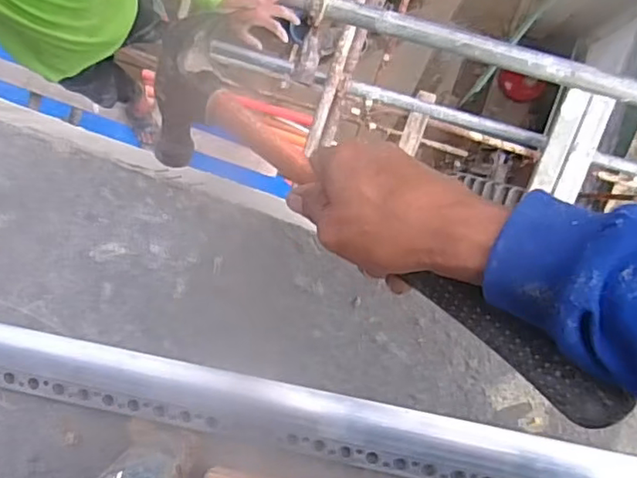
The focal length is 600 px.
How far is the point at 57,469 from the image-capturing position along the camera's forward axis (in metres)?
0.465

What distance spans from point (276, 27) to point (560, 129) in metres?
1.165

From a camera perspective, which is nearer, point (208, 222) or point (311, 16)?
point (208, 222)

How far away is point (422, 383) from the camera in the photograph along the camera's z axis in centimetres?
42.8

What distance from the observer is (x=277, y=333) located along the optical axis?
0.433m

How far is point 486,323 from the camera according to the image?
0.302 m

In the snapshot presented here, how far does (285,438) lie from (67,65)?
4.251ft

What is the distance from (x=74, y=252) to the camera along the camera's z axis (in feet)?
1.475

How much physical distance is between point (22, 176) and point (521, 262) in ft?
1.220

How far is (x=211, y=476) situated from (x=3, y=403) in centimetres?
17.3

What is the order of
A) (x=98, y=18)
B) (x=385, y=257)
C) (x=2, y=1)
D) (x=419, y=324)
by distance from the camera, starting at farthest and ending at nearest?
(x=98, y=18), (x=2, y=1), (x=419, y=324), (x=385, y=257)

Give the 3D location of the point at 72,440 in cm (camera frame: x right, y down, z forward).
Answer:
(-18.6, 15.3, 45.4)

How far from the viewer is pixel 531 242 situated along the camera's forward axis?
0.800ft

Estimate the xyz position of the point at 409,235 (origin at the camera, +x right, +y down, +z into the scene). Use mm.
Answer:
(41, -2, 274)

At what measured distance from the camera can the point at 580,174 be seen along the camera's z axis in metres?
2.036

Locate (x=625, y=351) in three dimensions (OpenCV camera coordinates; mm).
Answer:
(118, 44, 235)

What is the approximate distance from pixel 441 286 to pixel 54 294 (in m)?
0.303

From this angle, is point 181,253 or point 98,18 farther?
point 98,18

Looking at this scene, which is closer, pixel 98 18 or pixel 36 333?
pixel 36 333

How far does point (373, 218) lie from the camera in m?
0.283

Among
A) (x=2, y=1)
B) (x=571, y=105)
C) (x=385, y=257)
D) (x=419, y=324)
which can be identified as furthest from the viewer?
(x=571, y=105)

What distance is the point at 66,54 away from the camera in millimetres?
1388

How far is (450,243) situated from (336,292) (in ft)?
0.574
